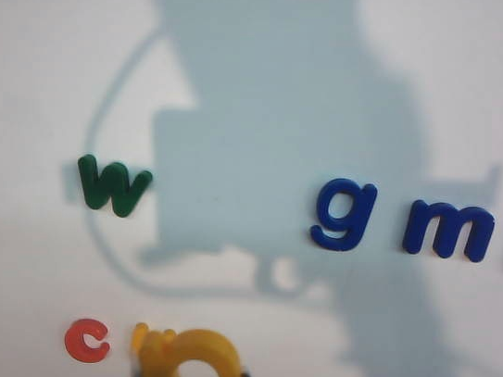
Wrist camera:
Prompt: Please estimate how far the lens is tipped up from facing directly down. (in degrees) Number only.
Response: 16

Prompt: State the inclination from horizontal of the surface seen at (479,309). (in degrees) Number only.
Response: 0

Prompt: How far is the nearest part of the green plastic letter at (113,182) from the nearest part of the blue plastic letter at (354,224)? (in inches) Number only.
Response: 3

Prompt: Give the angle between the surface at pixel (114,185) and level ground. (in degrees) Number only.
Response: 3

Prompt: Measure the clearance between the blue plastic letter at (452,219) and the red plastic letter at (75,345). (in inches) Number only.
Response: 6

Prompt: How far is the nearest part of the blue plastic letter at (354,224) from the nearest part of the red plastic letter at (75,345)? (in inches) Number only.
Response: 5

